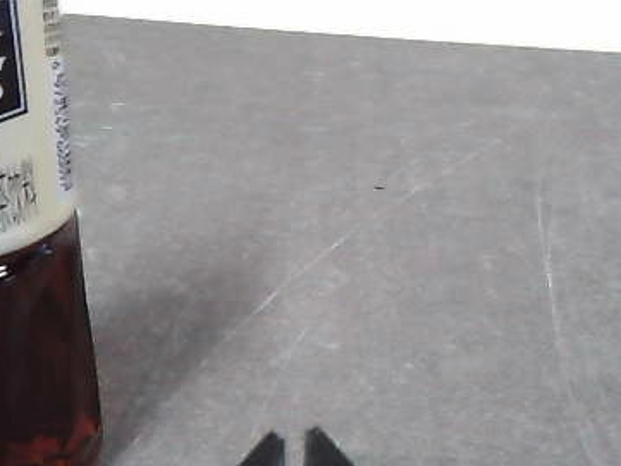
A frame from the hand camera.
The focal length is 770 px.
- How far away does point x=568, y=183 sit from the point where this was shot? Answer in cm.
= 49.1
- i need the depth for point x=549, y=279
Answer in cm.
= 39.2
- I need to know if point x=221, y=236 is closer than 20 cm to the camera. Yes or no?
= No.
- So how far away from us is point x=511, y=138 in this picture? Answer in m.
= 0.545
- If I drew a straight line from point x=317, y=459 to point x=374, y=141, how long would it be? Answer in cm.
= 42.3
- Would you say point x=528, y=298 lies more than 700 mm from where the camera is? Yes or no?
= No.
